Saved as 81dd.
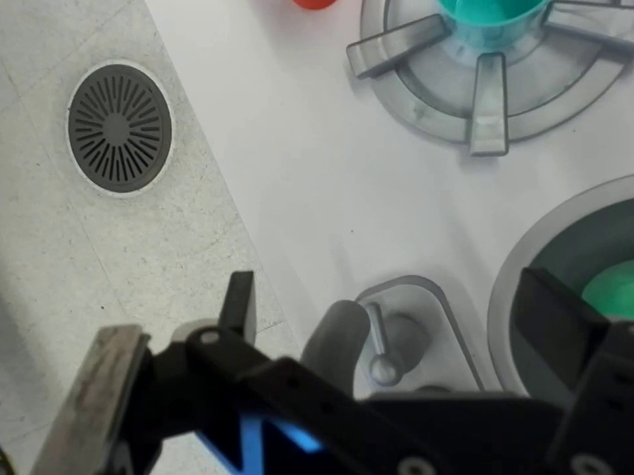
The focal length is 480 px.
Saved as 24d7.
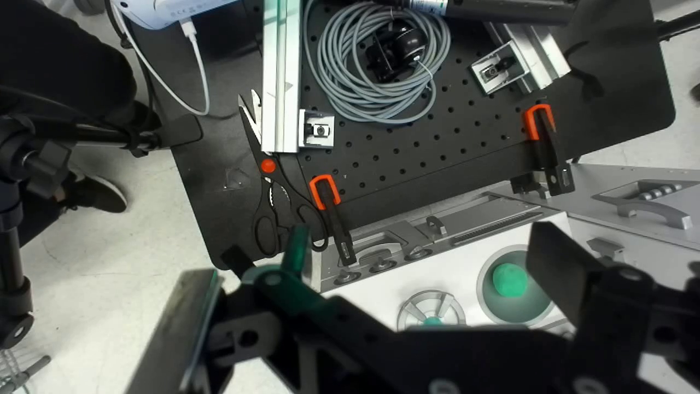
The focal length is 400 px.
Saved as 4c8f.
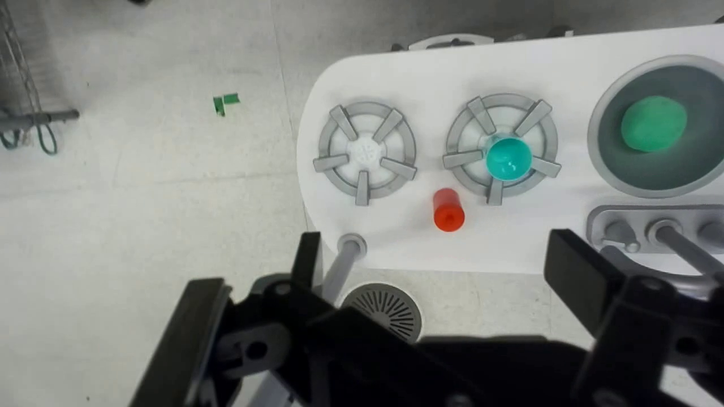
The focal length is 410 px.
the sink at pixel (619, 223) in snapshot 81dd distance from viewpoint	0.269 m
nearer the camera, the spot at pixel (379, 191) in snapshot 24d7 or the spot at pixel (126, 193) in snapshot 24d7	The spot at pixel (379, 191) in snapshot 24d7
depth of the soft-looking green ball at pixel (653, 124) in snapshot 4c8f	0.513 m
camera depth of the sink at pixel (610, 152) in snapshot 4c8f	0.532 m
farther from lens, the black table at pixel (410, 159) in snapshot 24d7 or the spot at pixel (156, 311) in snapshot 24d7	The spot at pixel (156, 311) in snapshot 24d7
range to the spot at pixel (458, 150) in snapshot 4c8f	0.561 m
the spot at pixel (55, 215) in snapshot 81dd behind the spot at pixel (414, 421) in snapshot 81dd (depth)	1.110 m
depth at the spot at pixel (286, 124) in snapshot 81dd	0.322 m
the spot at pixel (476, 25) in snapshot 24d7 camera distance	0.655 m
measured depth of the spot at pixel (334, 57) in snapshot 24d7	0.640 m
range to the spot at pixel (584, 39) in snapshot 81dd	0.246 m
